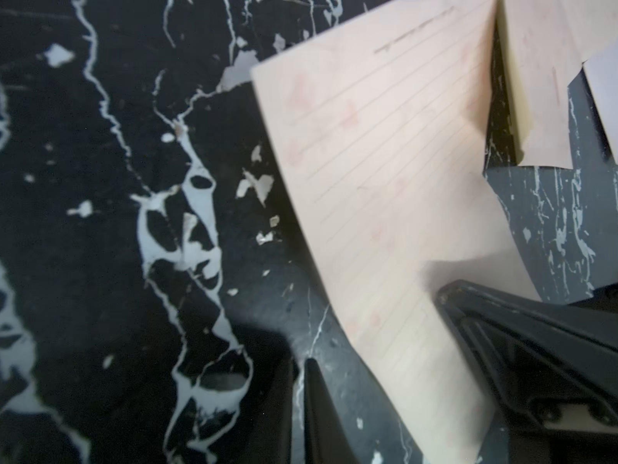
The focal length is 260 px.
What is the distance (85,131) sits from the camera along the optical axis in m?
0.073

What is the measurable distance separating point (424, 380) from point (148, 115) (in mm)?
158

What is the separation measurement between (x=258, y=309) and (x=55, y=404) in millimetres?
59

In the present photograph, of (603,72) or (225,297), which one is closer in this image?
(225,297)

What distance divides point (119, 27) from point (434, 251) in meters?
0.154

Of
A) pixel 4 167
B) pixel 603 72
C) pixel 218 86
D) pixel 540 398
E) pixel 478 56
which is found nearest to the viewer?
pixel 4 167

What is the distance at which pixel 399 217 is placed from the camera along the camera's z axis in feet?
0.406

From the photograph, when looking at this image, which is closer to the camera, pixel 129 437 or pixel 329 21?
pixel 129 437

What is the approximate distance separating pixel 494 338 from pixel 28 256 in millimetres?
174

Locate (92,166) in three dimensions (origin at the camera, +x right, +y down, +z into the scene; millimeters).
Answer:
(-64, -18, 74)

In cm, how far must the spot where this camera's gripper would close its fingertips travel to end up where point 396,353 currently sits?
5.3

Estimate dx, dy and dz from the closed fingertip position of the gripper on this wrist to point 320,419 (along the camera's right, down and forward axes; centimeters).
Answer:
(0.6, -0.4, -2.9)

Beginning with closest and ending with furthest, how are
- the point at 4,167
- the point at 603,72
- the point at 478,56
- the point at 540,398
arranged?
1. the point at 4,167
2. the point at 540,398
3. the point at 478,56
4. the point at 603,72

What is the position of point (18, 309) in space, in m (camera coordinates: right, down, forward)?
(-0.075, 0.019, 0.064)

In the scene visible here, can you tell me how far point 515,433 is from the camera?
12.5cm

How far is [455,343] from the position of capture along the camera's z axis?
144 mm

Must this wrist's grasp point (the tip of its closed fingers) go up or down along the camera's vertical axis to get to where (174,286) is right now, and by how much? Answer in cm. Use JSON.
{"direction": "up", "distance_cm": 3.2}

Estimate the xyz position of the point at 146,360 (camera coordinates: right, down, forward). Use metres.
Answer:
(-0.049, 0.036, 0.077)

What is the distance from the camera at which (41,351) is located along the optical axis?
0.066 metres

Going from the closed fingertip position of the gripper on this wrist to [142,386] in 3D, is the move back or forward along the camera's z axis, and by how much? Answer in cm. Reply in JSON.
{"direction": "back", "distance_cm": 2.0}

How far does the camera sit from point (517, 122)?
0.195 meters

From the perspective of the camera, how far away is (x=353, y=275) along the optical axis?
4.52 inches

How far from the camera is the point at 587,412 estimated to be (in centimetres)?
10.3

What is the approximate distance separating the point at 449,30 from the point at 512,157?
99 mm

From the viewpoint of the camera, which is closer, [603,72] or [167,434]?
[167,434]

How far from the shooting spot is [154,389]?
7.8 centimetres

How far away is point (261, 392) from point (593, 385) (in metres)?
0.123
